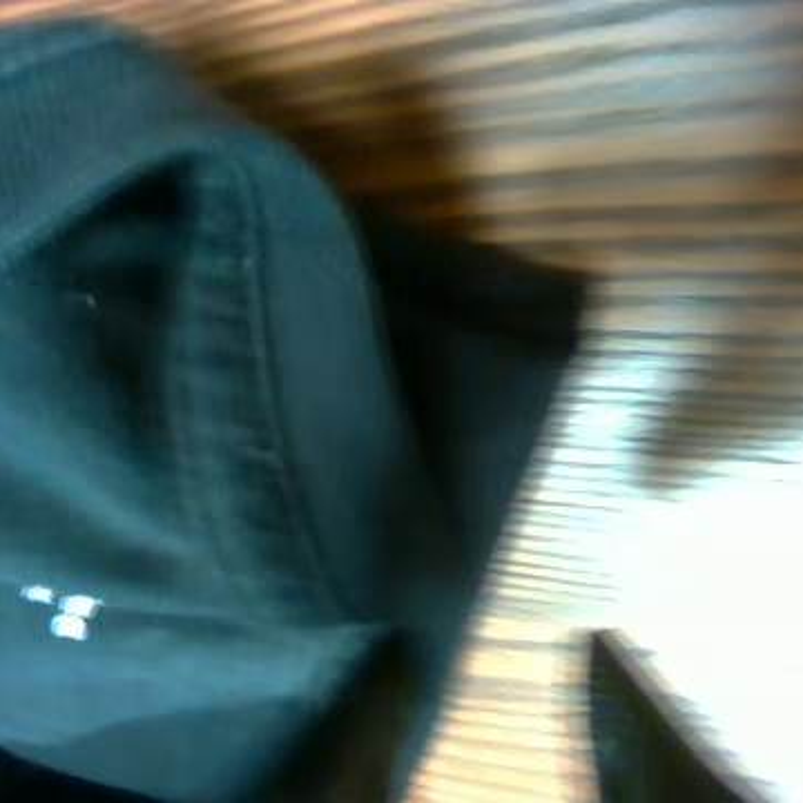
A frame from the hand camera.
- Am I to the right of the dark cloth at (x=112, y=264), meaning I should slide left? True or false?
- true
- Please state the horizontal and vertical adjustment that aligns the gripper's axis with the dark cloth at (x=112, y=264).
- left by 5.0 cm and up by 4.8 cm
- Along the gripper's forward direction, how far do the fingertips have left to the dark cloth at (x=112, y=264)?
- 2.1 cm
